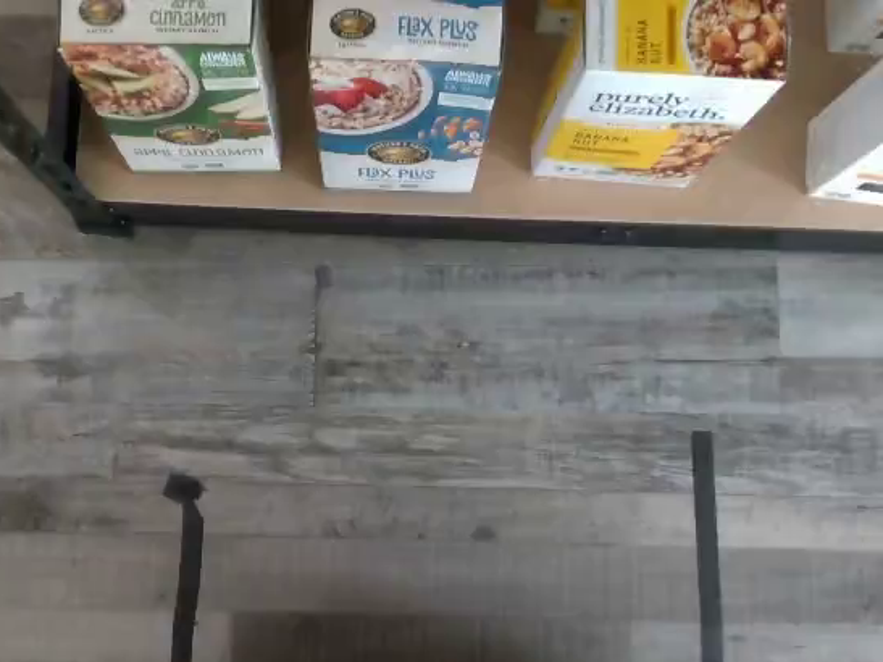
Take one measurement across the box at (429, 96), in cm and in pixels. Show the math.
Actual size ≈ 12.3 cm
Opposite edges: (312, 96), (494, 96)
Size in pixels = 494 - 312 = 182 px
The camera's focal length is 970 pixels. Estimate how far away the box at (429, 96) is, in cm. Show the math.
Depth = focal length · actual size / size in pixels = 970 · 12.3 / 182 = 65.6 cm
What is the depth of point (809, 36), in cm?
84.0
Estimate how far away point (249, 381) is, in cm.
88.2
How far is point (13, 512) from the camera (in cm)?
87.2
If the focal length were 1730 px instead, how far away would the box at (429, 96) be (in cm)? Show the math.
Depth = focal length · actual size / size in pixels = 1730 · 12.3 / 182 = 116.9 cm
